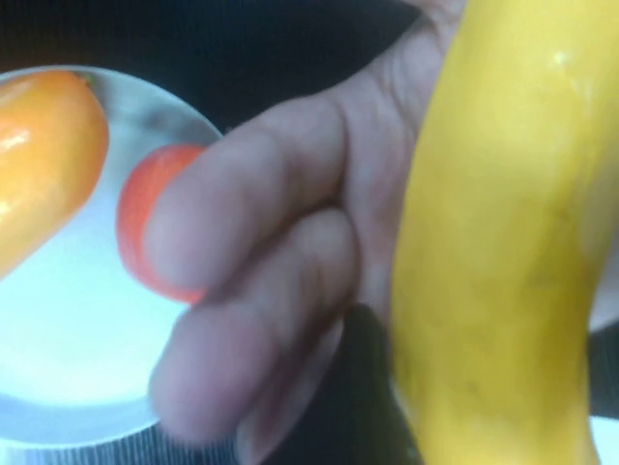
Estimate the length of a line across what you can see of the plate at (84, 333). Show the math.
Real size ~ 18.1 cm
Edges: (110, 71), (110, 440)
Size in pixels = 440 - 71 = 369 px
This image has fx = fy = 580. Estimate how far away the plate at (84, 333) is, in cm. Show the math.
Depth = focal length * real size / size in pixels = 580 * 18.1 / 369 = 28.4 cm
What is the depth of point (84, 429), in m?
0.297
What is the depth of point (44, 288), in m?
0.290
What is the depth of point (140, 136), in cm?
29.1
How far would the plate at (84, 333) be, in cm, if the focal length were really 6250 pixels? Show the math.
Depth = focal length * real size / size in pixels = 6250 * 18.1 / 369 = 306.6 cm
